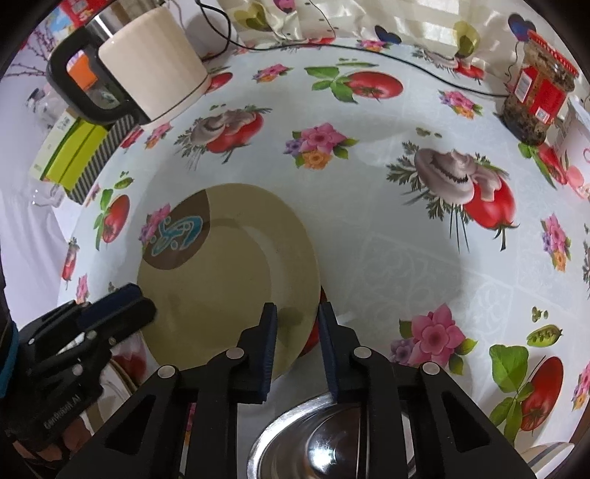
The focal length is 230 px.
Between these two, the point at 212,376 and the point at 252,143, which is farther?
the point at 252,143

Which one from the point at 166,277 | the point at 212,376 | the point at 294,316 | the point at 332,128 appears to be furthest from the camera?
the point at 332,128

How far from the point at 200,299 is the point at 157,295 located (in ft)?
0.138

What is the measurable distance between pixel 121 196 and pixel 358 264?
0.299 m

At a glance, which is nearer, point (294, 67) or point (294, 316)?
point (294, 316)

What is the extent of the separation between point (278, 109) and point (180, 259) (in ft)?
0.579

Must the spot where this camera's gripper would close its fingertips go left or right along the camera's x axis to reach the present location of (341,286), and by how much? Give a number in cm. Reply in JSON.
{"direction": "right", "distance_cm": 2.8}

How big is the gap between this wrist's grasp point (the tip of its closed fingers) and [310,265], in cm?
3.0

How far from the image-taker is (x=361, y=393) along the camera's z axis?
0.065 metres

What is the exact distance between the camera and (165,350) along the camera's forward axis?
0.444 ft

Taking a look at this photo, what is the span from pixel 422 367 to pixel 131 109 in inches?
15.78

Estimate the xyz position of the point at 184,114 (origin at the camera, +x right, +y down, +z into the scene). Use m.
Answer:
(-0.157, -0.196, 0.254)

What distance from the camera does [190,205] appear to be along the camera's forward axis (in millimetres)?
164

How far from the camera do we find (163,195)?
0.204 m

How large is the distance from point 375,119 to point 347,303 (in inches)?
6.39

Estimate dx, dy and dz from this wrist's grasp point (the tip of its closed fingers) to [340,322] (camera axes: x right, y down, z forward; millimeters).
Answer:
(27, 7, 2)

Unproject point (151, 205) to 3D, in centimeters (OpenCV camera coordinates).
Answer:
(-15.4, -4.9, 20.6)

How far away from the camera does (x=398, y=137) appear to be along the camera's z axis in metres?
0.162

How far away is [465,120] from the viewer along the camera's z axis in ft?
0.500

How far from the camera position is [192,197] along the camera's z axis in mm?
164

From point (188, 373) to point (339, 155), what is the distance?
17.4 centimetres

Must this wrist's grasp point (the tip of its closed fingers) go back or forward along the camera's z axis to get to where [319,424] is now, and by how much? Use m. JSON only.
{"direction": "back", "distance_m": 0.018}

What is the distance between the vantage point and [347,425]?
10.8 centimetres

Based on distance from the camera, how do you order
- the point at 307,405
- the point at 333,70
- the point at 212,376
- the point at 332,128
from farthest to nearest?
1. the point at 333,70
2. the point at 332,128
3. the point at 307,405
4. the point at 212,376

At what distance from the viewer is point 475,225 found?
0.125m

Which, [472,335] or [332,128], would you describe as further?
[332,128]

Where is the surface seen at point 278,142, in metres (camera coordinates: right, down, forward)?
(-0.014, -0.097, 0.186)
